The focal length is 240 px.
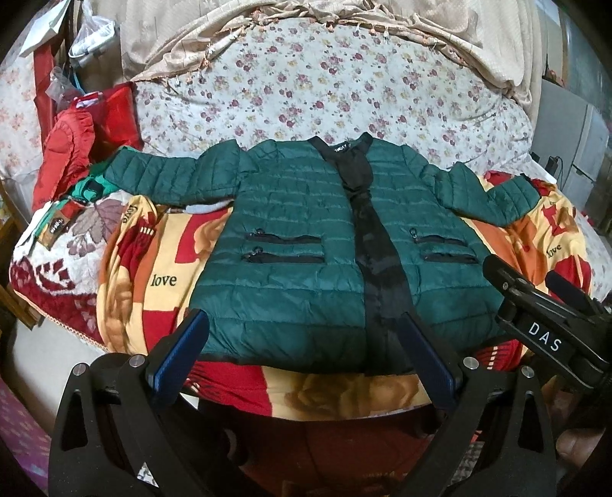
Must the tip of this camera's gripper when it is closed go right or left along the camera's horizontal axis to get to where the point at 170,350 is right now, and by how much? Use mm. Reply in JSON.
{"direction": "left", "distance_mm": 51}

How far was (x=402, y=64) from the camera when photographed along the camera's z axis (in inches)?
20.30

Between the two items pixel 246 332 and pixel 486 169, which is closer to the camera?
pixel 246 332

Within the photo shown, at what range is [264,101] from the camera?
593 millimetres

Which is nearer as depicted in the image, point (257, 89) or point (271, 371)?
point (271, 371)

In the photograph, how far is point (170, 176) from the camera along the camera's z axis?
0.496m

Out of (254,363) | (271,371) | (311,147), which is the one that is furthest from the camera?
(311,147)

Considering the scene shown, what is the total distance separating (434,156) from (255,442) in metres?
0.957

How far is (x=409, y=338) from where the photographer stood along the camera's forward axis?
9.4cm

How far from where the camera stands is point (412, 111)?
23.17 inches

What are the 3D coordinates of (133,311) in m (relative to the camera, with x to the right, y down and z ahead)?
(-0.265, 0.095, 0.288)

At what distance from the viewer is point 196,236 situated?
1.344ft

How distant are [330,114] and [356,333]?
592 mm

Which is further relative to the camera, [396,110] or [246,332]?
[396,110]

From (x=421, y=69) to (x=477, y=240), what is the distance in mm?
589

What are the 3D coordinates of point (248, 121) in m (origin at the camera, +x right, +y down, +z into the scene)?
(-0.162, -0.380, 0.609)

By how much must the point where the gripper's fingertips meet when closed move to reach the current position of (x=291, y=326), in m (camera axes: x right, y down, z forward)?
(-0.013, 0.048, 0.117)

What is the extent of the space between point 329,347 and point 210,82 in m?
0.784

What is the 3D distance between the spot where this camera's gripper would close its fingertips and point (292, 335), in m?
0.126

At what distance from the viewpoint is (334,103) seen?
583mm

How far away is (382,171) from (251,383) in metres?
0.513

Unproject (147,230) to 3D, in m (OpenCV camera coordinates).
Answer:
(-0.313, -0.040, 0.397)

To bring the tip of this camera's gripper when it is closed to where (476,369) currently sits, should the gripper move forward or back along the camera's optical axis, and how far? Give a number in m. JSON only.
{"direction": "back", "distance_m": 0.072}

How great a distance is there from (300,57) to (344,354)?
0.745 metres

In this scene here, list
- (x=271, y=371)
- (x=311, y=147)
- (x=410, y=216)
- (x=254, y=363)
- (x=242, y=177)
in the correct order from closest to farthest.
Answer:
(x=254, y=363) < (x=271, y=371) < (x=410, y=216) < (x=242, y=177) < (x=311, y=147)

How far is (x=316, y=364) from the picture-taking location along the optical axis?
0.748ft

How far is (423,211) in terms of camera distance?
0.421 meters
